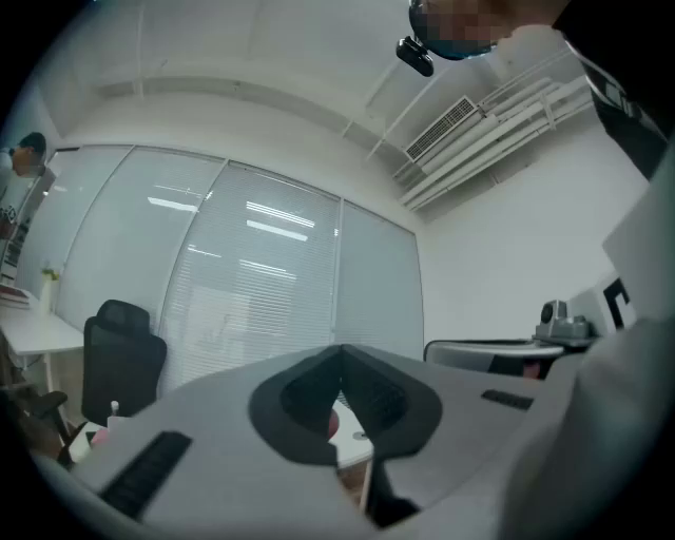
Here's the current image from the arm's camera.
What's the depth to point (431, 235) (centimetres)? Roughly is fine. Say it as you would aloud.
one hundred seventy-six centimetres
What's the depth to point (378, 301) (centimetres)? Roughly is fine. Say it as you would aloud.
one hundred twenty-seven centimetres
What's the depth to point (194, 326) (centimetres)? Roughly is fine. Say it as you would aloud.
sixty-seven centimetres
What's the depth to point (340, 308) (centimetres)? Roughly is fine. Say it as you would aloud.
one hundred ten centimetres
